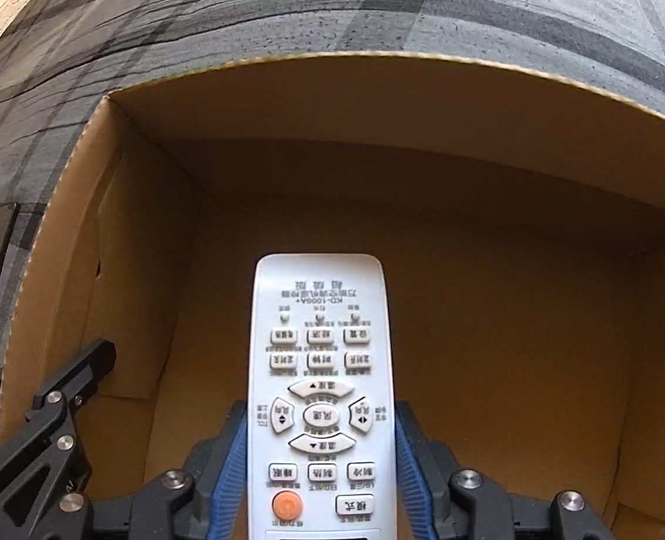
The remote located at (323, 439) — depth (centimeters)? 10.0 cm
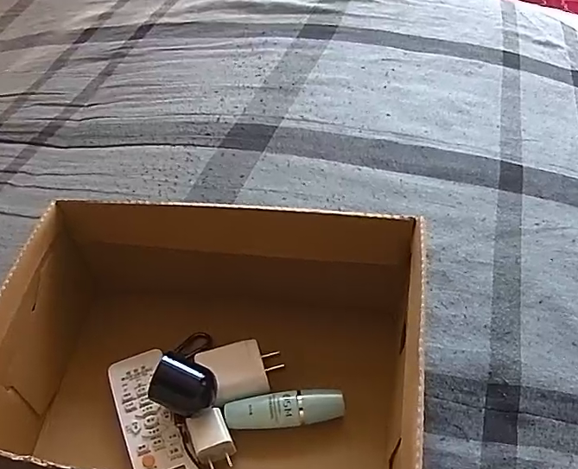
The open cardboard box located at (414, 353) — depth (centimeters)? 29.6 cm
